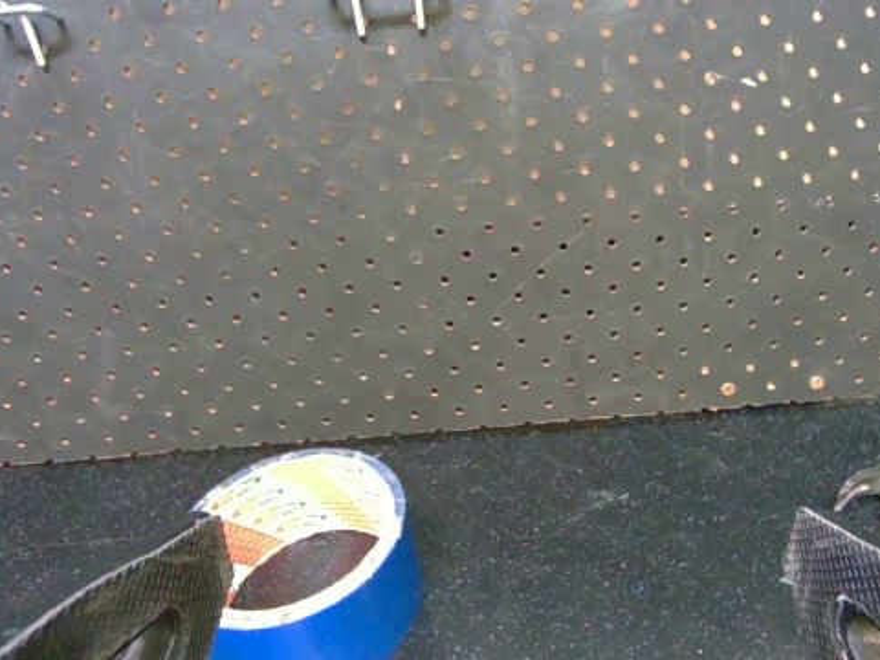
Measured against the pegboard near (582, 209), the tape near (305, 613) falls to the left in the image.
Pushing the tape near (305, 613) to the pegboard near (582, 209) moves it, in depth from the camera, farther
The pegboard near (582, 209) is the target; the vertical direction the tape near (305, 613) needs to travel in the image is up.
